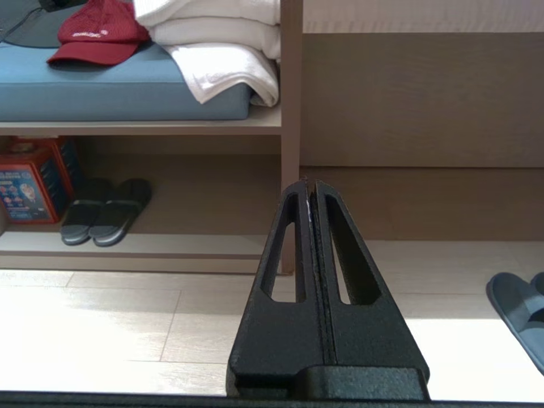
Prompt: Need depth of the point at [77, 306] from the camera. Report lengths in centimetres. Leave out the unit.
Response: 91.9

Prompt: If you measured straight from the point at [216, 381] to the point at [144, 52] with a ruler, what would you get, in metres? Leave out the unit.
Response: 0.712

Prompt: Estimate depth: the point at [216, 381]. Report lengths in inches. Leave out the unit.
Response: 29.9

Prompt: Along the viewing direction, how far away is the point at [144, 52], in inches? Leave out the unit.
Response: 31.1

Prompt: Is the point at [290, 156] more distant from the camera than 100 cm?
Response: Nope

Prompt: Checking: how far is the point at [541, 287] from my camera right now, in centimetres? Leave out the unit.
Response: 89.7

